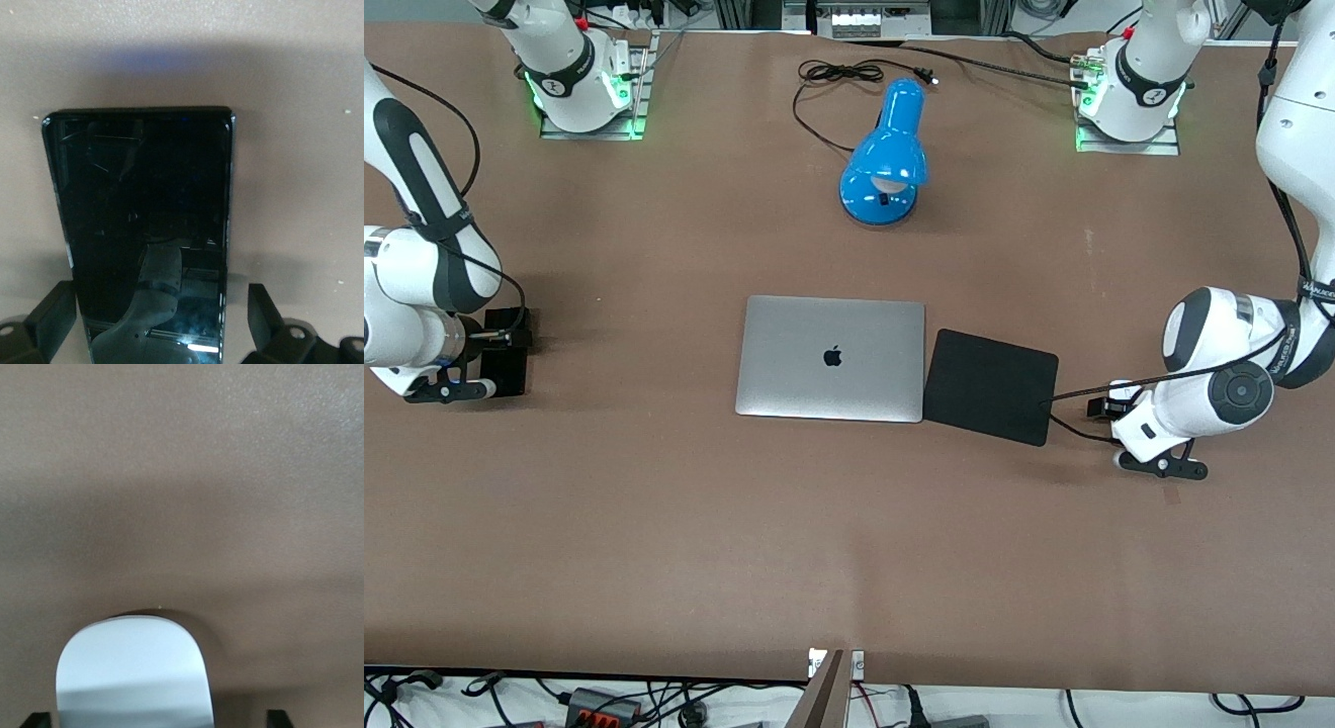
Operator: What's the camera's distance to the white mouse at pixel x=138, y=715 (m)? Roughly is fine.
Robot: 0.14
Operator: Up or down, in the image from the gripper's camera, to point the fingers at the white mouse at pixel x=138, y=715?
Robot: up
